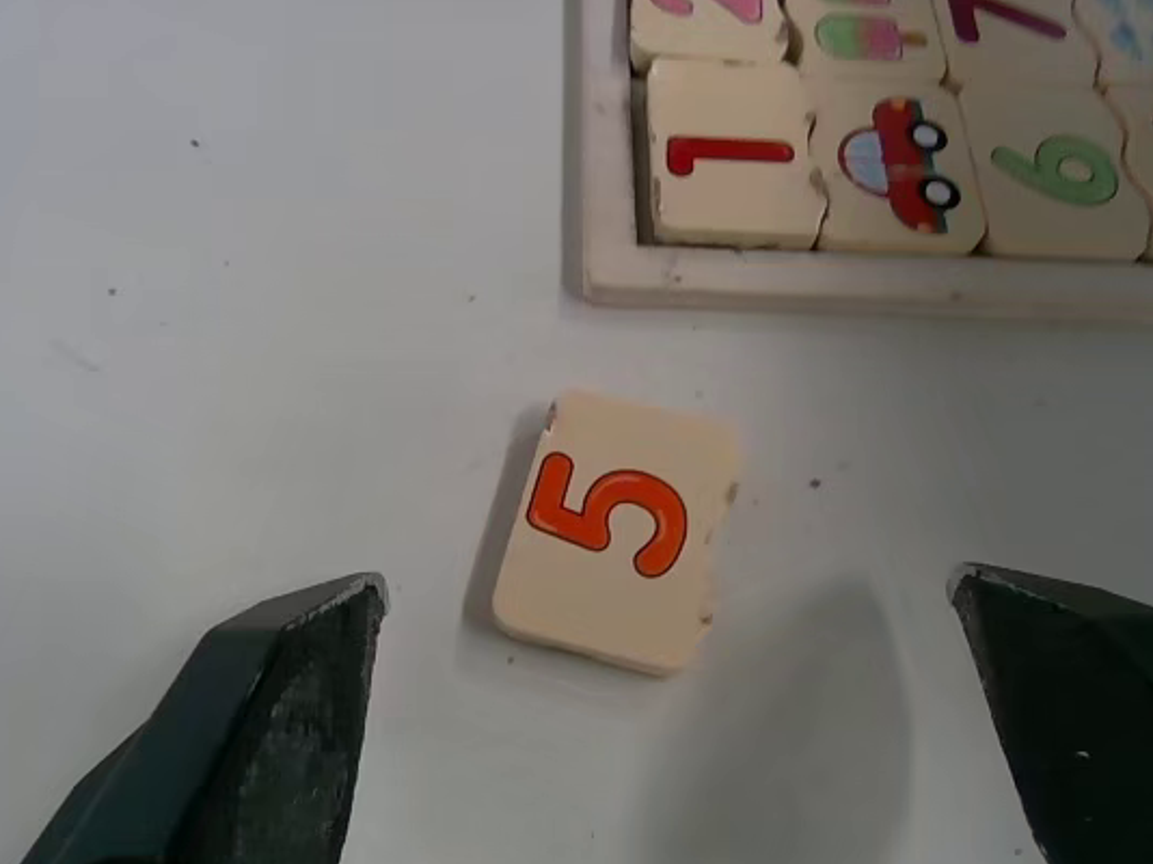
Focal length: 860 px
**Question:** What is the Euclidean distance between the number tile seen at (x=603, y=579) and the puzzle board seen at (x=1035, y=154), in meters?
**Answer:** 0.106 m

**Question:** I'm about to grab the number tile seen at (x=603, y=579). How wide is it, in meters?
**Answer:** 0.026 m

**Question:** Quick one: the number tile seen at (x=603, y=579) or the puzzle board seen at (x=1035, y=154), which is farther out from the camera?
**Answer:** the puzzle board

